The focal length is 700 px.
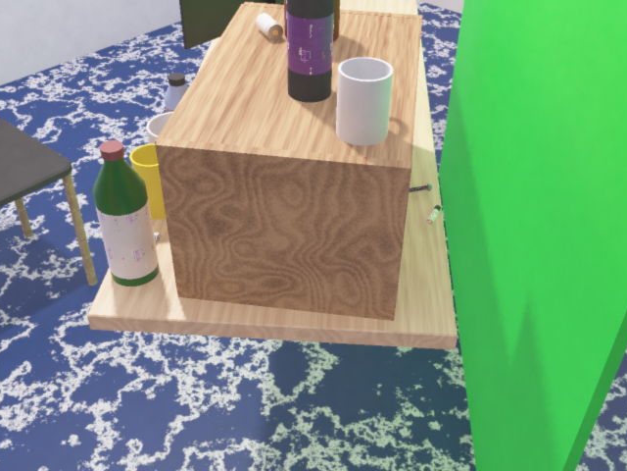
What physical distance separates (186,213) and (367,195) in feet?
0.781

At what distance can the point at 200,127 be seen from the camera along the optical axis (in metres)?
0.890

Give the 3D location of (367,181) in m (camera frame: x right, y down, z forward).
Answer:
(0.065, -0.065, 0.841)

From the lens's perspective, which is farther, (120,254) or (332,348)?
(332,348)

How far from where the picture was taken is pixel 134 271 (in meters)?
1.010

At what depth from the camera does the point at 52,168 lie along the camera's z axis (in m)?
2.045

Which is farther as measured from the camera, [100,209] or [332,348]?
[332,348]

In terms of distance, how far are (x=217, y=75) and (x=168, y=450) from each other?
1.175 meters

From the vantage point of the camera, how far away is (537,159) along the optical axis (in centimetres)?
136.5

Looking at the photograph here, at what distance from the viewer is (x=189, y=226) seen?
926 millimetres

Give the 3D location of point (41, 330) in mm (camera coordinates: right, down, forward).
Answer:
(-831, 289, 2176)

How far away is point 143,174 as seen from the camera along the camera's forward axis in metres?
1.090

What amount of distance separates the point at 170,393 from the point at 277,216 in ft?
4.075

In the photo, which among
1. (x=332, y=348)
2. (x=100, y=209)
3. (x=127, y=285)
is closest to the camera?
(x=100, y=209)

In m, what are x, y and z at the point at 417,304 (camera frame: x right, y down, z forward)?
(0.149, 0.099, 1.003)

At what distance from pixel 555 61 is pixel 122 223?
2.705 feet

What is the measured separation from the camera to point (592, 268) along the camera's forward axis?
1.027 meters

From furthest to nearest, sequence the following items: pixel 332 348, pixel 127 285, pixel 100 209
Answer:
pixel 332 348 → pixel 127 285 → pixel 100 209

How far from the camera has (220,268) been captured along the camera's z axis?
0.964m

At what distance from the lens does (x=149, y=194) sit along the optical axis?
3.668 feet

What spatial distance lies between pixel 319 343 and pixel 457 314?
457 millimetres

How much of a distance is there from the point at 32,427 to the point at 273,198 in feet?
4.451
